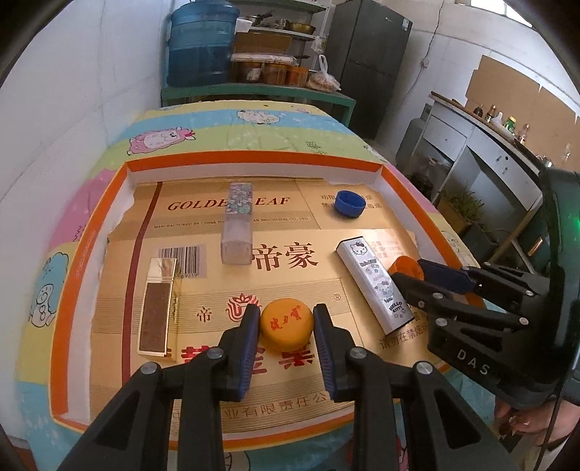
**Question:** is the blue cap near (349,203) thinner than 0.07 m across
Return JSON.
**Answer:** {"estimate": true}

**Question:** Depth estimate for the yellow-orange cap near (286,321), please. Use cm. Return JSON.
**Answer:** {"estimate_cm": 11.6}

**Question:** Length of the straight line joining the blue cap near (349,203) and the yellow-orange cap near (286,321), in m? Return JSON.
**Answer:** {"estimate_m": 0.145}

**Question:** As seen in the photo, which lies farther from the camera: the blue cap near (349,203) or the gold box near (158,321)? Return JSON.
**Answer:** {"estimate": "blue cap"}

